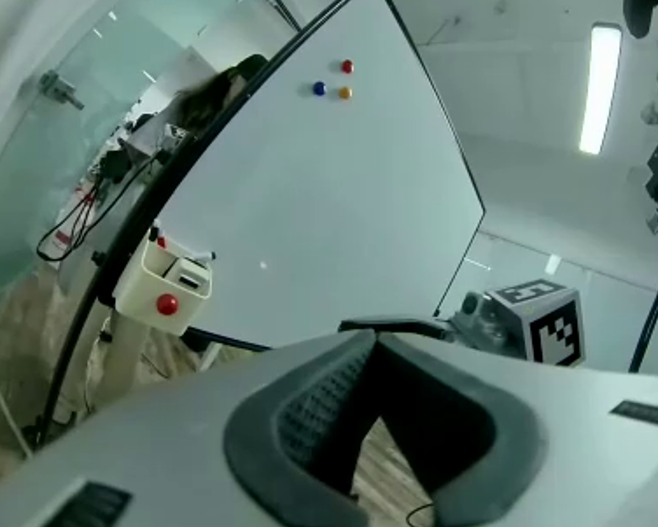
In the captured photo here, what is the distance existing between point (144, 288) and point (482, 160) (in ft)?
13.353

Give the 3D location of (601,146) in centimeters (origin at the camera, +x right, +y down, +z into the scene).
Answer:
(216.6, -82.2, 129.0)

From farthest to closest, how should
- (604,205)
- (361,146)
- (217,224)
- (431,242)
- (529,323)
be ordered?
(604,205) → (431,242) → (361,146) → (217,224) → (529,323)

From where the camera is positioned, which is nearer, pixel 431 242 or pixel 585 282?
pixel 431 242

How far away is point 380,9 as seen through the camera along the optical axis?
1.447 ft

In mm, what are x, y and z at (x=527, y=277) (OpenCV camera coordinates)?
(2480, 294, 2831)

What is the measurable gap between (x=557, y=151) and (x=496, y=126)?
947mm

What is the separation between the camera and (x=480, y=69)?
2060 millimetres

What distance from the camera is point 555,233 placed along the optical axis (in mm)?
2607

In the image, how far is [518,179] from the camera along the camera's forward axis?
288.8 cm

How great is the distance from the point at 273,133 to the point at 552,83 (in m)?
2.991

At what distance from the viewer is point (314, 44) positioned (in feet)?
1.358

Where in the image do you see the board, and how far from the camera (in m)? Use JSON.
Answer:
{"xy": [324, 210], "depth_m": 0.603}

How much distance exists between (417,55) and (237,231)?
2.192ft

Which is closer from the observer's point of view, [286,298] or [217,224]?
[217,224]

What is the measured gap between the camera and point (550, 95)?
1778mm

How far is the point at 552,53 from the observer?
1357 millimetres

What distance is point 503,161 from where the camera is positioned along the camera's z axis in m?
3.020
